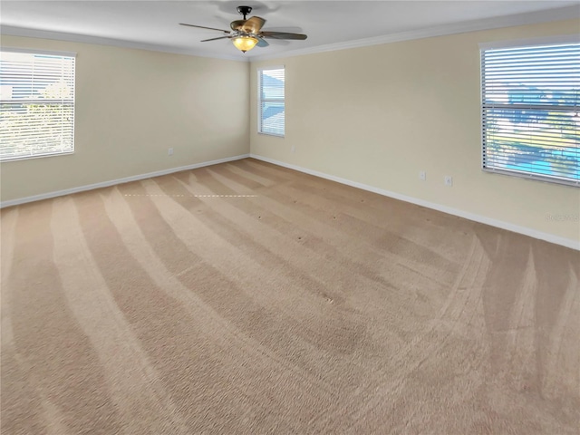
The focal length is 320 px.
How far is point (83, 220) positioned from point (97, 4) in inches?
92.7

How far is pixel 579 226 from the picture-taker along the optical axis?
10.4ft

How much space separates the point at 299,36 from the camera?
3.30 m

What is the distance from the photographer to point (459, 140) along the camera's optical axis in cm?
392

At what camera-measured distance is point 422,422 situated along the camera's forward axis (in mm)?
1460

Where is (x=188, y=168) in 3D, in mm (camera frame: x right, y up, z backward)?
(-2050, 1002, -6418)

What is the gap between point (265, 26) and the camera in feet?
12.8

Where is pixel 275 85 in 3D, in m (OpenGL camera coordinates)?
(-0.31, 2.73, -6.55)

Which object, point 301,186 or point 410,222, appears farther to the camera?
point 301,186

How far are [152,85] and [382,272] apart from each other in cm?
505

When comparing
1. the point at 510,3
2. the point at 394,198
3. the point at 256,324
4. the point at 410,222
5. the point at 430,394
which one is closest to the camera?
the point at 430,394

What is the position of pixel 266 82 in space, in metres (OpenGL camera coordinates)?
(-0.49, 2.87, -6.76)

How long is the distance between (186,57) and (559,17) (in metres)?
5.41

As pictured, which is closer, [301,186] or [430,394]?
[430,394]

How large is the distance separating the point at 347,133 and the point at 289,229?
2412mm

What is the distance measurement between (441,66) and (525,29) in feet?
2.86

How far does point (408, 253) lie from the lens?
3.12 meters

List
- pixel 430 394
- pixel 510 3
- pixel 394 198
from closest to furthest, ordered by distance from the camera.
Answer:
1. pixel 430 394
2. pixel 510 3
3. pixel 394 198

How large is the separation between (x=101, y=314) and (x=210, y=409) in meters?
1.18

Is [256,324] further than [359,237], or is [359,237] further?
[359,237]

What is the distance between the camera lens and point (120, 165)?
539 cm

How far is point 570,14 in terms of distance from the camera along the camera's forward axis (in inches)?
116

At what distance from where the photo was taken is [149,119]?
5602 millimetres
